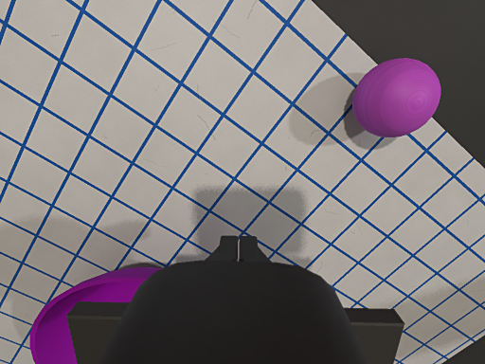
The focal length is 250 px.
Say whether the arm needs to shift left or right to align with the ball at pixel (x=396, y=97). right
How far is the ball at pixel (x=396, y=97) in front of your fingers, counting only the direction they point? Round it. 2 cm
